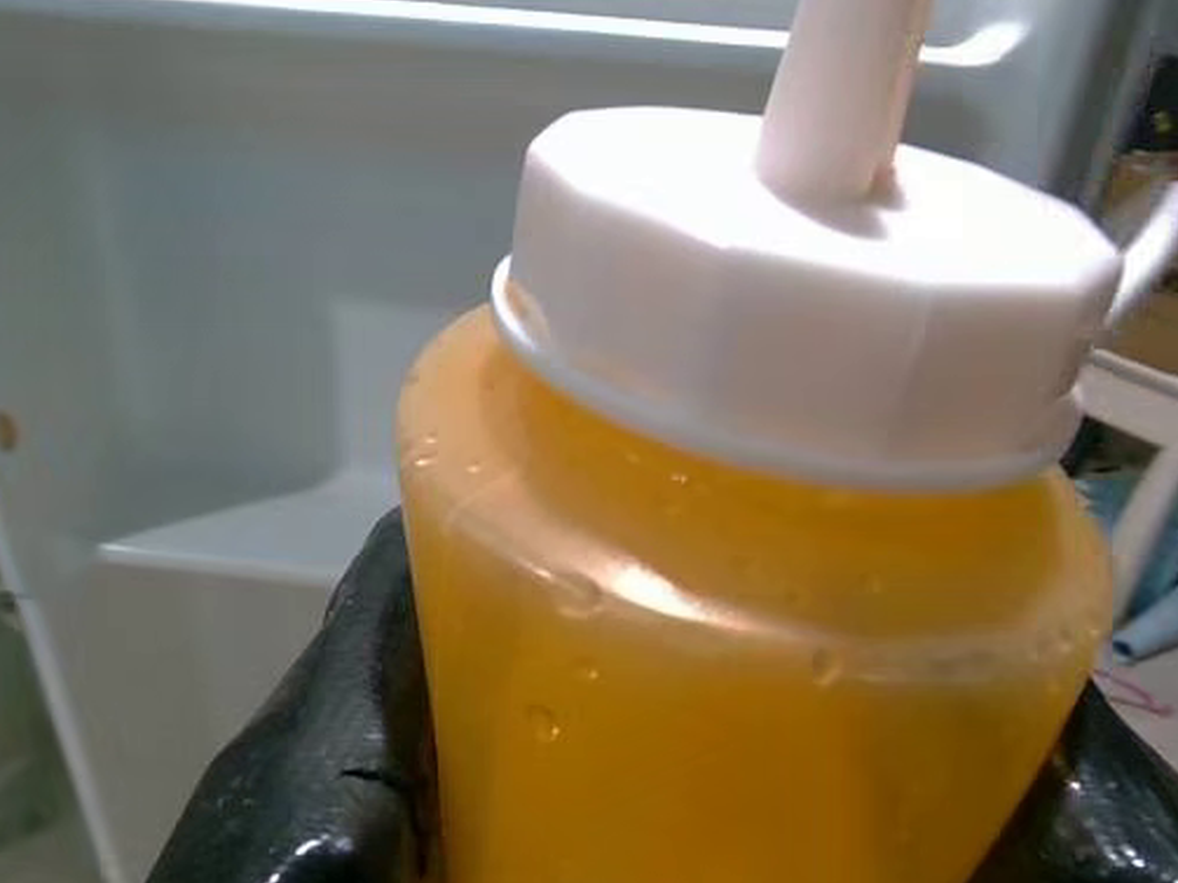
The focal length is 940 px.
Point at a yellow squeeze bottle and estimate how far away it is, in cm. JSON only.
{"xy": [762, 565], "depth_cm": 5.5}
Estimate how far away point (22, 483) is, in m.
0.35
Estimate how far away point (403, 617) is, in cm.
6.9
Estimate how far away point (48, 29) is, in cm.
28.4
